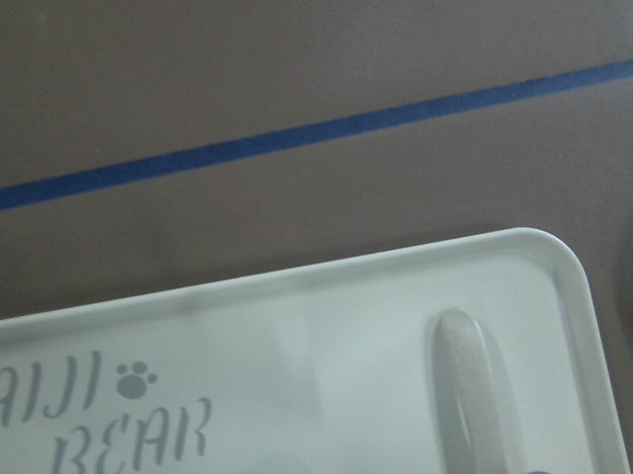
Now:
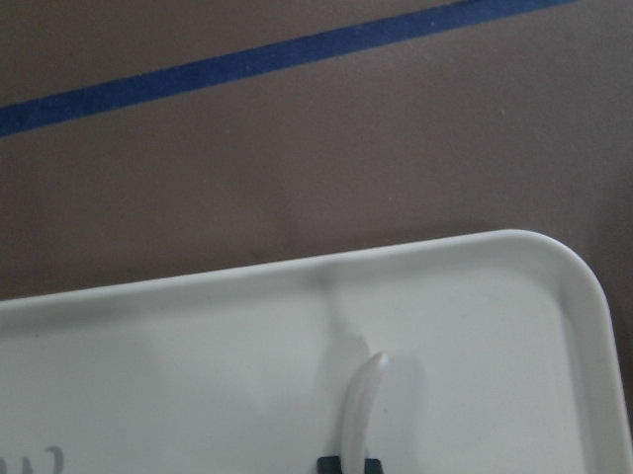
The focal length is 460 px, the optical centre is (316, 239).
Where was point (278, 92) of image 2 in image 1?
[413, 138]
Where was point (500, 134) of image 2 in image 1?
[559, 171]
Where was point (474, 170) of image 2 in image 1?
[543, 195]
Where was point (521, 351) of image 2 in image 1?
[577, 318]
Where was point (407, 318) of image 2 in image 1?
[504, 295]
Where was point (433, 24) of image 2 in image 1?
[513, 94]
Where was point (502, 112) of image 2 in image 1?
[560, 156]
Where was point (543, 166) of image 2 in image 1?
[587, 193]
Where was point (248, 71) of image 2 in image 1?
[393, 123]
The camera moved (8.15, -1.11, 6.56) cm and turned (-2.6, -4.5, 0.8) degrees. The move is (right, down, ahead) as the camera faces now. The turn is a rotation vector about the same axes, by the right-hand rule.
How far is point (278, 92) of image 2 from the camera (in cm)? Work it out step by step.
Same point in image 1: (413, 138)
Lens distortion: small
With the camera's turn undone = (413, 138) rotated by (2.6, 4.5, -0.8) degrees = (451, 112)
Parallax in x = 451 - 278 = 173 px
Pixels from centre = 451 - 316 = 135 px
Depth = (focal length * move right - pixels from centre * move ahead) / parallax = (460 * 8.15 - 135 * 6.56) / 173 = (3749 - 885.6) / 173 = 2863.4 / 173 = 16.6 cm
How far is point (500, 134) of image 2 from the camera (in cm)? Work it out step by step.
Same point in image 1: (559, 171)
Lens distortion: small
With the camera's turn undone = (559, 171) rotated by (2.6, 4.5, -0.8) degrees = (608, 142)
Parallax in x = 608 - 500 = 108 px
Pixels from centre = 608 - 316 = 292 px
Depth = (focal length * move right - pixels from centre * move ahead) / parallax = (460 * 8.15 - 292 * 6.56) / 108 = (3749 - 1915.52) / 108 = 1833.48 / 108 = 17.0 cm
